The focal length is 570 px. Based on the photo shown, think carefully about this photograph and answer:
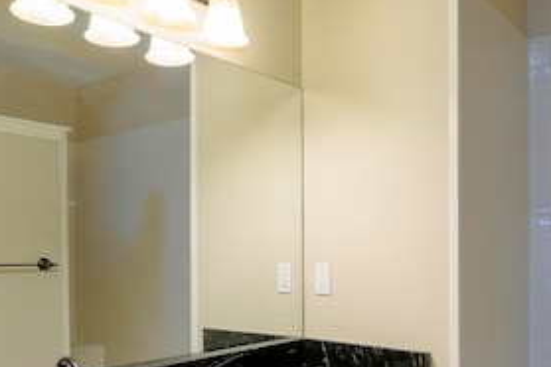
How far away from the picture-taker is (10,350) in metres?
1.44

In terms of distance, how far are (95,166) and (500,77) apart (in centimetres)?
150

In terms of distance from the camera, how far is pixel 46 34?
1.63m

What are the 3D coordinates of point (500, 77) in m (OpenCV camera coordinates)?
(0.87, -0.40, 2.18)

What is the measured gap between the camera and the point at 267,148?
7.32ft

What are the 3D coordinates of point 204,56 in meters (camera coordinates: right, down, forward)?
(-0.23, -0.41, 2.02)

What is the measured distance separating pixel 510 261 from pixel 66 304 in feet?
5.28

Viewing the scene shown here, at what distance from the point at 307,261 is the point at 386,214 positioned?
0.40 meters

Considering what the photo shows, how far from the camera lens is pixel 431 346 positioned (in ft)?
5.92

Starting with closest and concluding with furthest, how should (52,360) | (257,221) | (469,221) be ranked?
(52,360), (469,221), (257,221)

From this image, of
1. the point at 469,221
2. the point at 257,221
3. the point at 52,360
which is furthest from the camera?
the point at 257,221

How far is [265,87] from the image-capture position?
220cm

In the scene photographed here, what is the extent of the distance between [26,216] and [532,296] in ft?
6.45

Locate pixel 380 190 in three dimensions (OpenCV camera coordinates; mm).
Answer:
(375, 30, 1996)

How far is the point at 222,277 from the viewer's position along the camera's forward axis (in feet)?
6.78

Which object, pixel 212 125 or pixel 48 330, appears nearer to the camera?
pixel 48 330

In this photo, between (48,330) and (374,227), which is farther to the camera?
(374,227)

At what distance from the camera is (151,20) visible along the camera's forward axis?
1.80 metres

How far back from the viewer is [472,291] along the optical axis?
72.5 inches

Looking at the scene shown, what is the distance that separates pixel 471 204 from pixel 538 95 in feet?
2.87

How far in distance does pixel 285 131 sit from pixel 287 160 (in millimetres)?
114

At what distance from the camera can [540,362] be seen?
2285 millimetres
